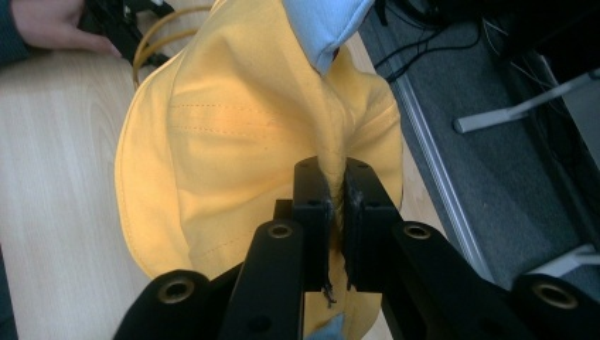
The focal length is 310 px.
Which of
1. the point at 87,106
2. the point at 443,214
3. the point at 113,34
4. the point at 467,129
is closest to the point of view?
the point at 113,34

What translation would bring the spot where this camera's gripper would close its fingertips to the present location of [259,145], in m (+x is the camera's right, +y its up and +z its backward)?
(-0.026, 0.019, -0.021)

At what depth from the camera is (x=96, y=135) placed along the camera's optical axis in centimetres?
41.1

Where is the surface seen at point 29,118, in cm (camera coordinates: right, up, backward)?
(-34.7, 6.8, -39.2)

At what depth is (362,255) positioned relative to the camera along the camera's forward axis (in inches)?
3.18

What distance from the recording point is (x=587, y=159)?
1.67 metres

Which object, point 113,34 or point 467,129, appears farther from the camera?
point 467,129

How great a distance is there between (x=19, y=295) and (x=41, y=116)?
0.22m

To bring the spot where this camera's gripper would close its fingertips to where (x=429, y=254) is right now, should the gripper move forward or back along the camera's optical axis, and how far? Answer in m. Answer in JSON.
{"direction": "back", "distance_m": 0.048}

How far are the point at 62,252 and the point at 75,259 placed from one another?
1.7 centimetres

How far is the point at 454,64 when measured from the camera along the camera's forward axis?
5.090ft

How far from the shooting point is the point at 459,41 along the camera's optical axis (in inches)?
63.19

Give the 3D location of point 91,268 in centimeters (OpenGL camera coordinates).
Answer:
(-25.3, -11.9, -37.1)

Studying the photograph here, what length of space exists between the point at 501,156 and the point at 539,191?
26.6cm

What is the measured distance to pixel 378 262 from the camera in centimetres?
8.1

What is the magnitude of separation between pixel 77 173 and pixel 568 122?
223.8 cm

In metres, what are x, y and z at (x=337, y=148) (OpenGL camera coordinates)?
(0.012, 0.007, -0.098)

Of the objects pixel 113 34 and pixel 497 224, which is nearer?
pixel 113 34

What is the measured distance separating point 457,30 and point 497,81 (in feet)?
1.12

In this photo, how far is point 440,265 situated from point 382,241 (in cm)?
1.9

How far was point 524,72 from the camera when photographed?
167.4cm

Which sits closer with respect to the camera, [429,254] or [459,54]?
[429,254]

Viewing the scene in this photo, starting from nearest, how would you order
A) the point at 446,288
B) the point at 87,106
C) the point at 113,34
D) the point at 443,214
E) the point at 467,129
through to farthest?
1. the point at 446,288
2. the point at 113,34
3. the point at 87,106
4. the point at 443,214
5. the point at 467,129

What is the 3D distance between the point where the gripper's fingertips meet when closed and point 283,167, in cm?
2.7

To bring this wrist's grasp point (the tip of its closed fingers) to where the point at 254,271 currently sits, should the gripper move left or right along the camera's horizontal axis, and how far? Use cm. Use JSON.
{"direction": "left", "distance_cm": 1.8}

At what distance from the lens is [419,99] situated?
1416mm

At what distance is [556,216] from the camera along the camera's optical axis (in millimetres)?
1491
